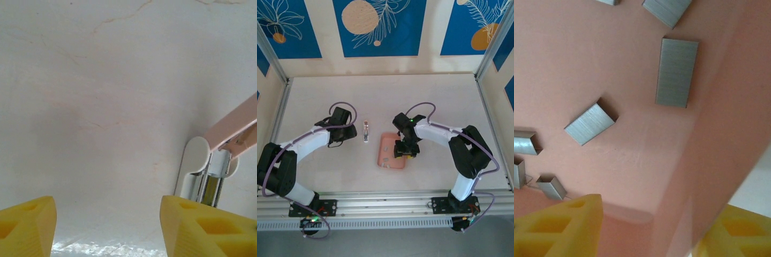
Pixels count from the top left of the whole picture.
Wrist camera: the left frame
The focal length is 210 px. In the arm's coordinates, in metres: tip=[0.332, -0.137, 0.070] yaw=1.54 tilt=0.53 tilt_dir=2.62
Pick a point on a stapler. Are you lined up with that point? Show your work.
Stapler: pixel (200, 160)
Spot straight below the gripper: (87, 179)
Gap right in the image ≈ 0.074 m
Gap up in the image ≈ 0.013 m
Image right, in the arm's axes = (cos(yaw), sin(yaw)) = (cos(1.54), sin(1.54)) = (0.031, 1.000)
Image up, in the arm's axes = (-sin(yaw), cos(yaw)) = (-1.000, 0.031)
Move = gap right · image right + gap up · image up = 0.074 · (0.031, 1.000) + 0.013 · (-1.000, 0.031) = (-0.011, 0.074) m
Target = tip + move = (0.332, -0.137) + (-0.011, 0.074) = (0.321, -0.063) m
Length of the move = √((-0.011)² + 0.074²) = 0.075 m
Lined up (within 0.02 m)? 0.075 ≥ 0.02, so no
